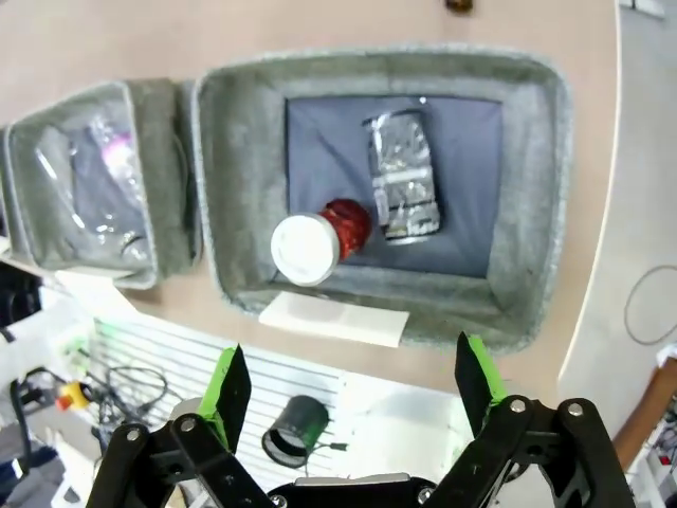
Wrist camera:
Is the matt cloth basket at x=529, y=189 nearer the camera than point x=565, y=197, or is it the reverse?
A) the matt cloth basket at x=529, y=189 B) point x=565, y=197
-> B
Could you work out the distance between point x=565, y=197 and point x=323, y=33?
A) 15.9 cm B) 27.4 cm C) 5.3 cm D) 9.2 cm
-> B
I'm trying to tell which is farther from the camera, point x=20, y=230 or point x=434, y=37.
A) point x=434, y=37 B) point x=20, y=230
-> B
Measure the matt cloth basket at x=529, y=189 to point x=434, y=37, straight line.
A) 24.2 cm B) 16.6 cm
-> B
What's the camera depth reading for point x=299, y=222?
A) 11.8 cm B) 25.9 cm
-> B
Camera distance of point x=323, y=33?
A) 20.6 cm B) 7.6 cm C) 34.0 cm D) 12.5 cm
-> C
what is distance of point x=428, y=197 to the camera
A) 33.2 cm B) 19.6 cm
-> A
